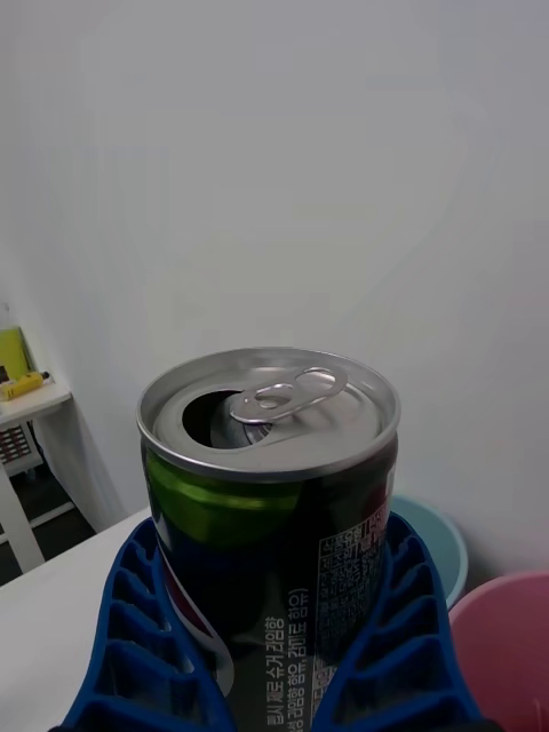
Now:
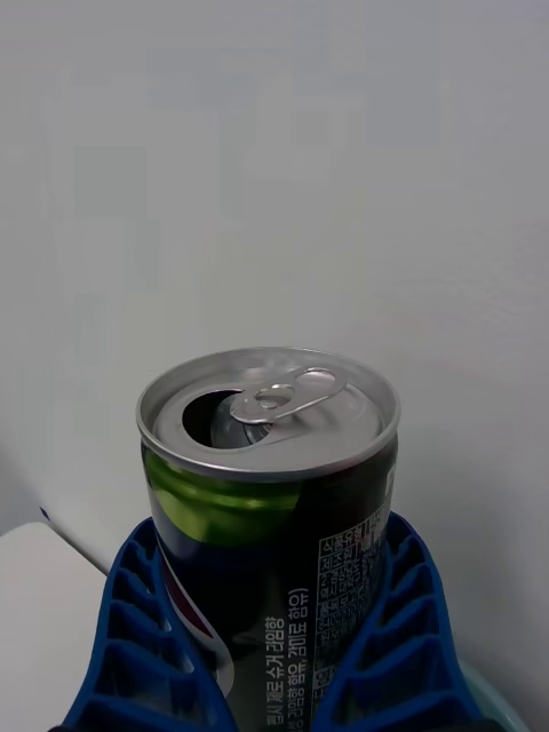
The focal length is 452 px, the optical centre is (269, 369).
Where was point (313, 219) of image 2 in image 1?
[348, 276]
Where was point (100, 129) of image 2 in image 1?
[242, 232]
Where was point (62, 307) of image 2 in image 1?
[210, 331]
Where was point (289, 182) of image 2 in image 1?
[337, 259]
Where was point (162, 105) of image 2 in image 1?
[276, 222]
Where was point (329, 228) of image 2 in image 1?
[356, 280]
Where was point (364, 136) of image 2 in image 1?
[367, 240]
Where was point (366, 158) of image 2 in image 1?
[368, 249]
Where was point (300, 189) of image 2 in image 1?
[342, 262]
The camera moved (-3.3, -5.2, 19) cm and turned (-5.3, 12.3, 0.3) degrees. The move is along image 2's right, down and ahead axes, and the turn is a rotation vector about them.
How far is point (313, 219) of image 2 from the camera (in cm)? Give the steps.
Match in image 1: (348, 276)
Lens distortion: small
Corrected for the turn = (348, 276) rotated by (5.3, -12.3, -0.3) degrees = (250, 233)
Shift in x = 250 − 313 = -63 px
Pixels from centre = 250 − 269 = -19 px
Depth = (focal length × move right − pixels from centre × move ahead) ÷ shift = (452 × (-3.3) − (-19) × 19) ÷ (-63) = (-1491.6 − (-361)) ÷ (-63) = -1130.6 ÷ (-63) = 17.9 cm
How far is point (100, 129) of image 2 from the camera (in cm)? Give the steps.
Match in image 1: (242, 232)
Lens distortion: small
Corrected for the turn = (242, 232) rotated by (5.3, -12.3, -0.3) degrees = (138, 179)
Shift in y = 179 − 129 = 50 px
Pixels from centre = 179 − 369 = -190 px
Depth = (focal length × move down − pixels from centre × move ahead) ÷ shift = (452 × (-5.2) − (-190) × 19) ÷ 50 = (-2350.4 − (-3610)) ÷ 50 = 1259.6 ÷ 50 = 25.2 cm
